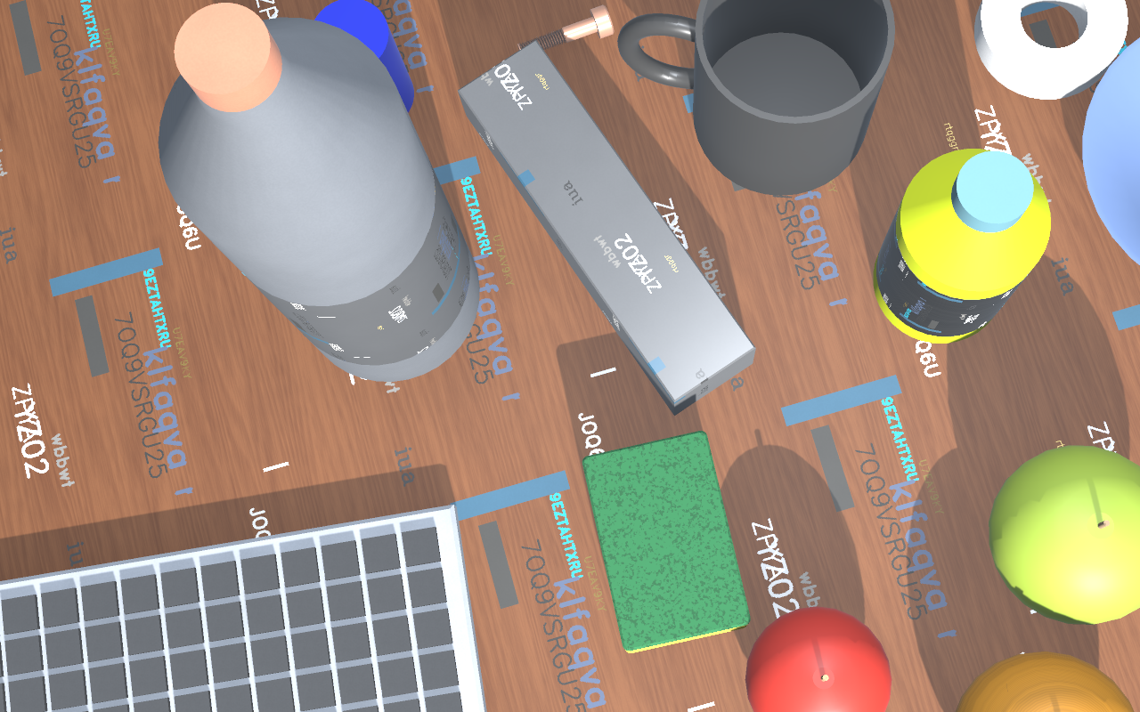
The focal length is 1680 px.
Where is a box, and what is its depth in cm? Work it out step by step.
Pixel: (606, 228)
Endpoints: (496, 66), (717, 385)
Span in the image = sqrt((717 - 496)^2 + (385 - 66)^2) = 388 px
True span ≈ 18.6 cm
Depth = focal length * true span / span in the image = 1680 * 18.6 / 388 = 80.5 cm
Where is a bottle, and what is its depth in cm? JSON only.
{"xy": [318, 189], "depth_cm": 56.8}
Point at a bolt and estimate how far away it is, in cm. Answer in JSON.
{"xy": [578, 29], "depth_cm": 83.2}
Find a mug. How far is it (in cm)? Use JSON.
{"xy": [776, 78], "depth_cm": 82.8}
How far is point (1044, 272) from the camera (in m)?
0.804
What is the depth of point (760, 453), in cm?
79.4
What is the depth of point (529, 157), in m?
0.793
